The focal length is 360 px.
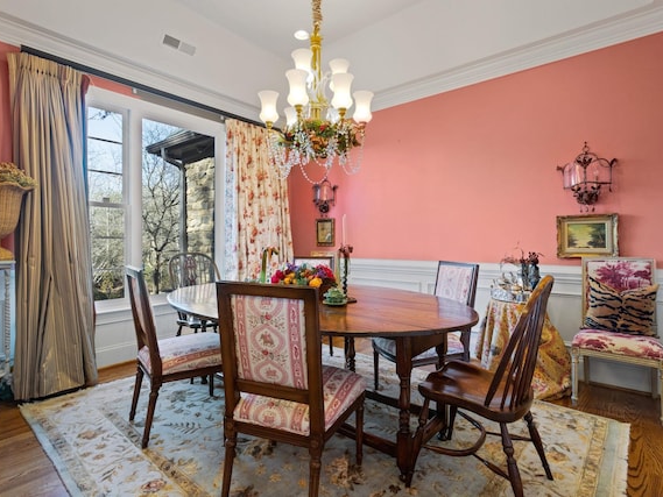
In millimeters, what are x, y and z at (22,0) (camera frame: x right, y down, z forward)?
(-2187, -1759, 2607)

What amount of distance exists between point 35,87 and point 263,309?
2683mm

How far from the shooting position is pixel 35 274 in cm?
264

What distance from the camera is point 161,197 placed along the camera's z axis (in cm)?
375

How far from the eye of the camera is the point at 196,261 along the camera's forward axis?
3.46 meters

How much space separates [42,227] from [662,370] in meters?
4.32

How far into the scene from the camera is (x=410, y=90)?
392 cm

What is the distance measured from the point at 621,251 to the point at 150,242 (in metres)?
4.17

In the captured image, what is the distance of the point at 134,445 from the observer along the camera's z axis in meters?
2.04

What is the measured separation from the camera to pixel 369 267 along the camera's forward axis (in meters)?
4.31

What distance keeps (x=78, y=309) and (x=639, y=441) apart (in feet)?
12.6

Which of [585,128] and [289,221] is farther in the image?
[289,221]

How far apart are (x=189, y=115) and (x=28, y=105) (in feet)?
4.72

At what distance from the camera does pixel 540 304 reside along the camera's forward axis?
4.93ft

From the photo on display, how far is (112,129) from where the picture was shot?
337cm

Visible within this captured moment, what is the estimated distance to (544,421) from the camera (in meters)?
2.26

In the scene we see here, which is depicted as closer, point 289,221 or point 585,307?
point 585,307

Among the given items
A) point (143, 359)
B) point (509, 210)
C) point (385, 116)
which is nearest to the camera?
point (143, 359)

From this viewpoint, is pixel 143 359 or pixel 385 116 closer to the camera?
pixel 143 359

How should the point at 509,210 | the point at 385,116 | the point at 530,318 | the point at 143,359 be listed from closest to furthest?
the point at 530,318 → the point at 143,359 → the point at 509,210 → the point at 385,116

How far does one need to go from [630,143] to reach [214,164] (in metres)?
3.92

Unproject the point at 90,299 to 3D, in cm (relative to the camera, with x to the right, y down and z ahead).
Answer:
(-192, 41, 292)

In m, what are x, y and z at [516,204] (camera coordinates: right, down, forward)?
(1.70, -0.40, 3.30)
